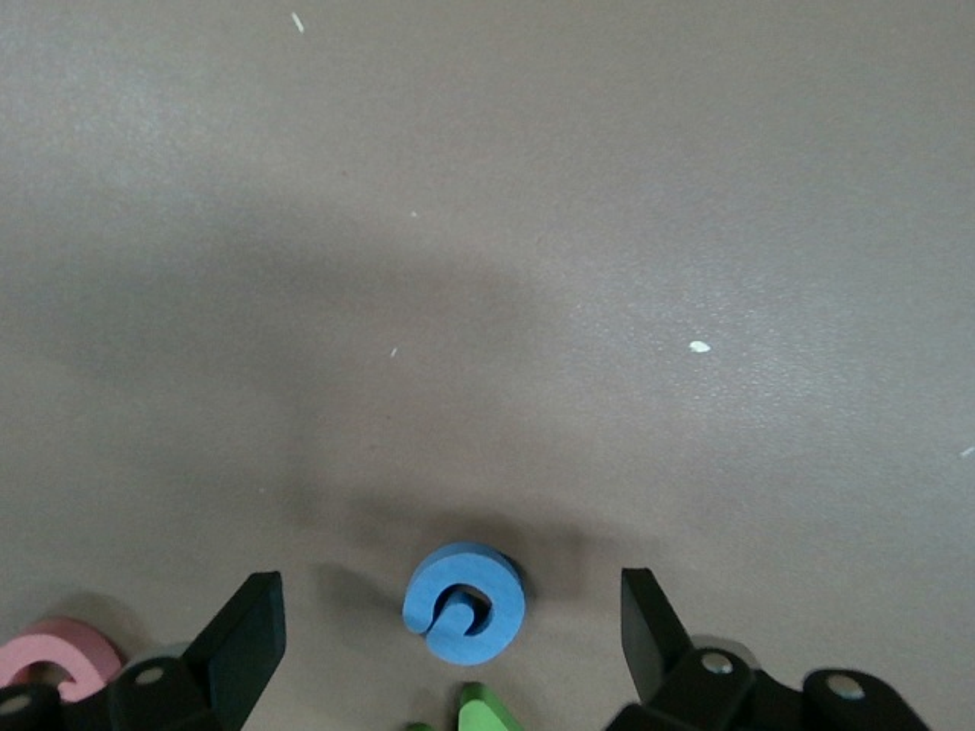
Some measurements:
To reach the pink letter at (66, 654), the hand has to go left.
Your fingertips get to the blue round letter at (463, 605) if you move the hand 0.3 cm to the right, 0.2 cm down and 0.8 cm back.
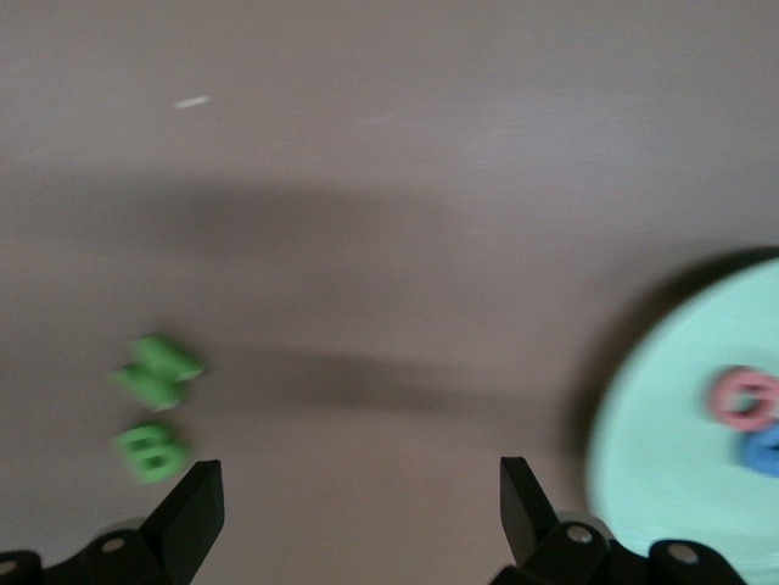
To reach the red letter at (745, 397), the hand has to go right.
